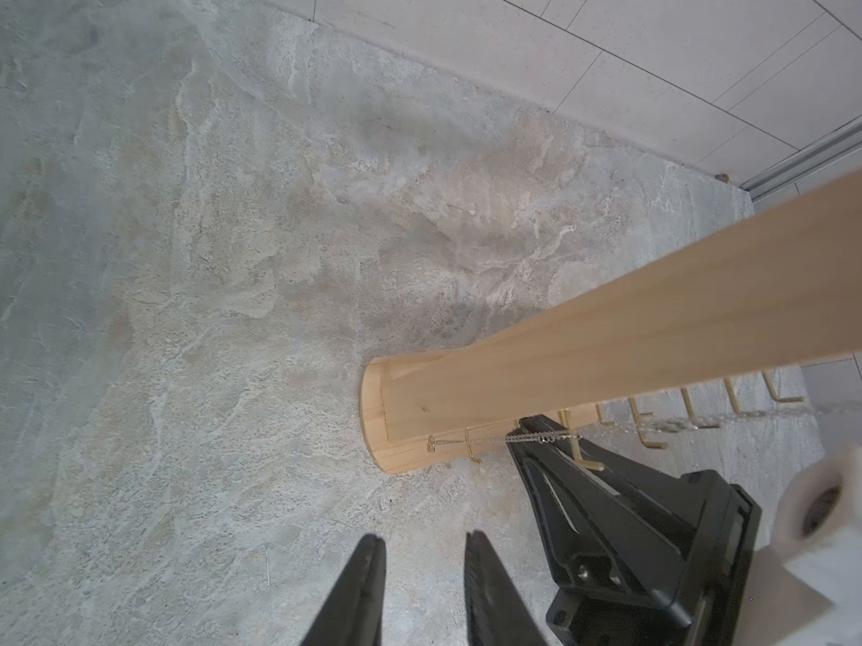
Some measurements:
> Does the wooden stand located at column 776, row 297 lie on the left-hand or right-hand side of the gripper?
The wooden stand located at column 776, row 297? right.
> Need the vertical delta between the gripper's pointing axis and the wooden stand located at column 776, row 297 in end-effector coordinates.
It's 6.4 centimetres up.
